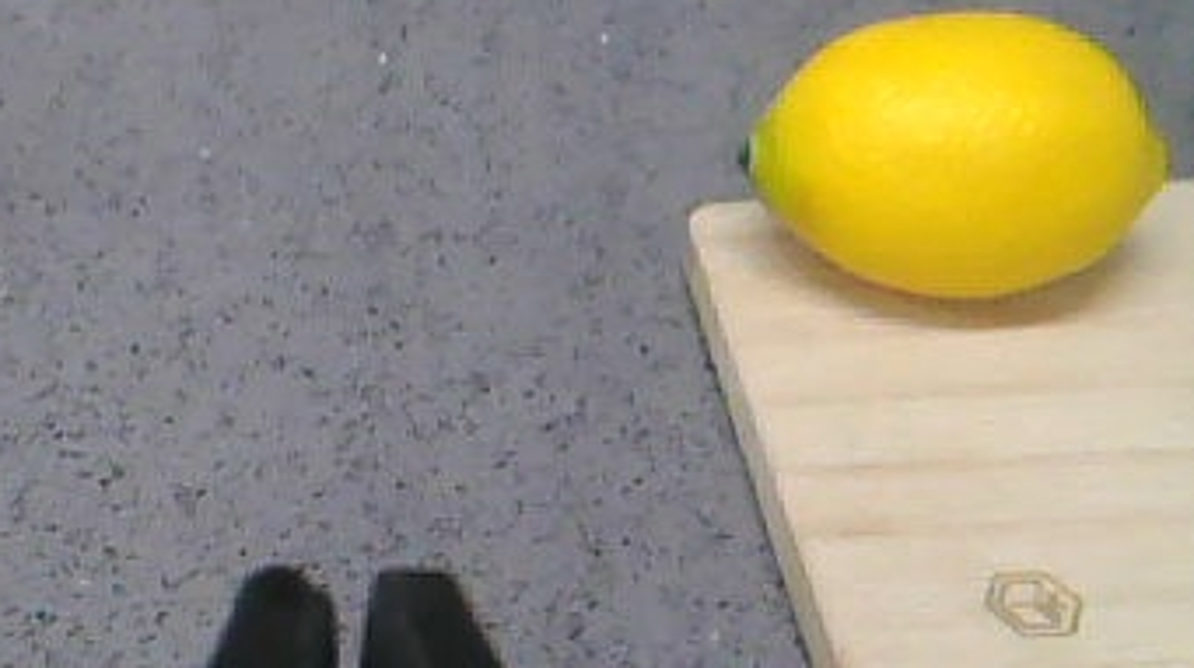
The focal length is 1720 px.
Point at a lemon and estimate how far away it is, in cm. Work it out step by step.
Position in the image: (961, 155)
Opposite edges: (744, 153), (1167, 153)
Span in pixels = 1167 − 744 = 423 px
True span ≈ 9.0 cm
Depth = focal length × true span ÷ span in pixels = 1720 × 9.0 ÷ 423 = 36.6 cm
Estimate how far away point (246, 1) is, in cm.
58.2
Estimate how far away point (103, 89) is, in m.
0.54
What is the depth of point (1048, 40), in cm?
38.2
